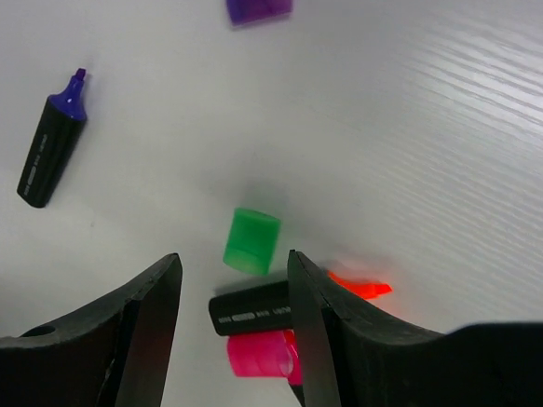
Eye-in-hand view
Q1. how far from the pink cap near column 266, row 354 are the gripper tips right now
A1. About 3.1 inches straight-line.

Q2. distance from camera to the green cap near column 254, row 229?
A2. Depth: 7.6 inches.

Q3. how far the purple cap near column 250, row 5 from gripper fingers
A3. Distance is 4.8 inches.

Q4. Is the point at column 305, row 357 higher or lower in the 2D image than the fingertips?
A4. The point at column 305, row 357 is lower in the 2D image.

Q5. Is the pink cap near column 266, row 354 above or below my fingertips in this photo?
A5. In the photo, the pink cap near column 266, row 354 is below the fingertips.

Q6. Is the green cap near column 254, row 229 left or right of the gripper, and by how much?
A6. Probably 0.4 inches right.

